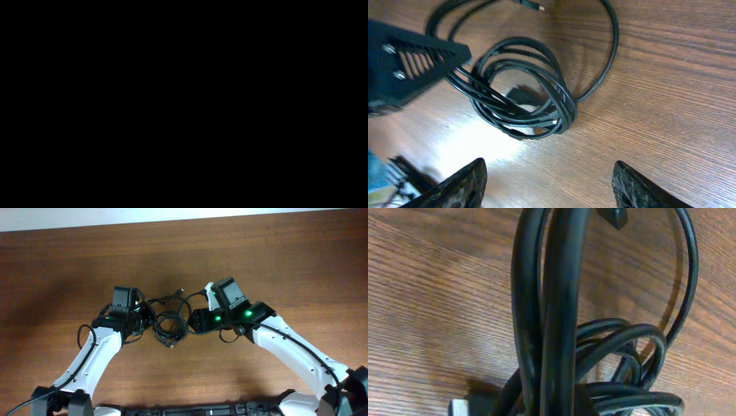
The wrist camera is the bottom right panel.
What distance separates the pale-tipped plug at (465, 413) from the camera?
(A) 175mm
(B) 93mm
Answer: (A)
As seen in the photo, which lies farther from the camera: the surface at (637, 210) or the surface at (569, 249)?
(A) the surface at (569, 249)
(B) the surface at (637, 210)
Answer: (B)
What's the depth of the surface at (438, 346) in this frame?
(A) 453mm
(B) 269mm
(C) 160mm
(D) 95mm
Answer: (C)
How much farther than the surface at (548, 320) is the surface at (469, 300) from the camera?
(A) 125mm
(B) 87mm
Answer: (B)
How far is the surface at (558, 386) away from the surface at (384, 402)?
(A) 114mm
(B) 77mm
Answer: (A)
